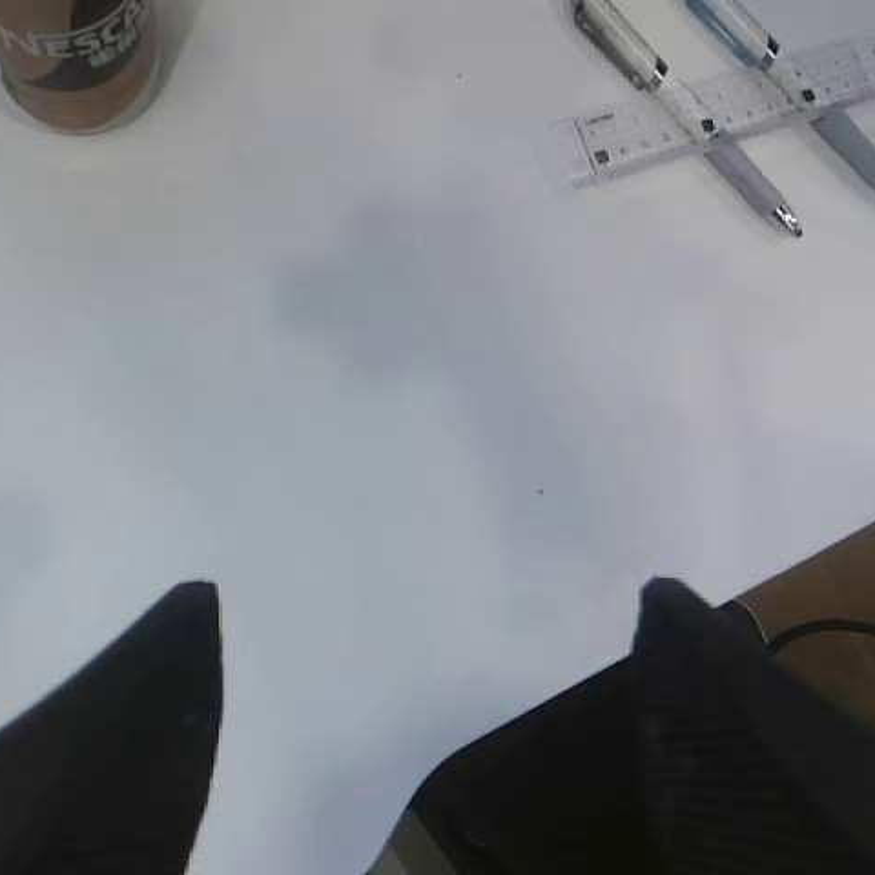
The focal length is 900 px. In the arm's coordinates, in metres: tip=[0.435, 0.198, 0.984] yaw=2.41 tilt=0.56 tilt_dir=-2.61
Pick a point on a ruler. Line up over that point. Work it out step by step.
Ruler: pixel (600, 146)
Spot straight below the gripper: (312, 590)
Error right in the image ≈ 0.114 m
Error up in the image ≈ 0.179 m
Image right, in the arm's axes = (cos(yaw), sin(yaw)) = (cos(2.41), sin(2.41)) = (-0.744, 0.668)
Image up, in the arm's axes = (-sin(yaw), cos(yaw)) = (-0.668, -0.744)
Move = error right · image right + error up · image up = 0.114 · (-0.744, 0.668) + 0.179 · (-0.668, -0.744) = (-0.204, -0.057) m
Target = tip + move = (0.435, 0.198) + (-0.204, -0.057) = (0.231, 0.141) m
Distance to move = √((-0.204)² + (-0.057)²) = 0.212 m
Lined up to begin with (within 0.02 m)? 0.212 ≥ 0.02, so no
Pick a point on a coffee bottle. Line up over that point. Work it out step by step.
Coffee bottle: pixel (77, 59)
Spot straight below the gripper: (312, 590)
Error right in the image ≈ -0.082 m
Error up in the image ≈ 0.166 m
Image right, in the arm's axes = (cos(yaw), sin(yaw)) = (cos(2.41), sin(2.41)) = (-0.744, 0.668)
Image up, in the arm's axes = (-sin(yaw), cos(yaw)) = (-0.668, -0.744)
Move = error right · image right + error up · image up = -0.082 · (-0.744, 0.668) + 0.166 · (-0.668, -0.744) = (-0.050, -0.178) m
Target = tip + move = (0.435, 0.198) + (-0.050, -0.178) = (0.385, 0.020) m
Distance to move = √((-0.050)² + (-0.178)²) = 0.185 m
Lined up to begin with (within 0.02 m)? 0.185 ≥ 0.02, so no
